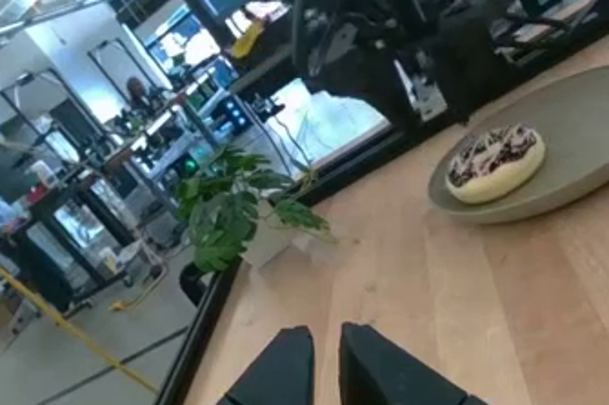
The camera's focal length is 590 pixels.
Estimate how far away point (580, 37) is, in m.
0.593
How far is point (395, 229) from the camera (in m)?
0.532
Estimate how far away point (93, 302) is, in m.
3.937
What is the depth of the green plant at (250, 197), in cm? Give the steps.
Actual size ≈ 12.5 cm
Edges: (187, 221), (293, 182)
Size in the image = √((293 − 187)² + (221 − 182)²) = 113 px
Depth = focal length × actual size / size in the image = 590 × 12.5 / 113 = 65.3 cm
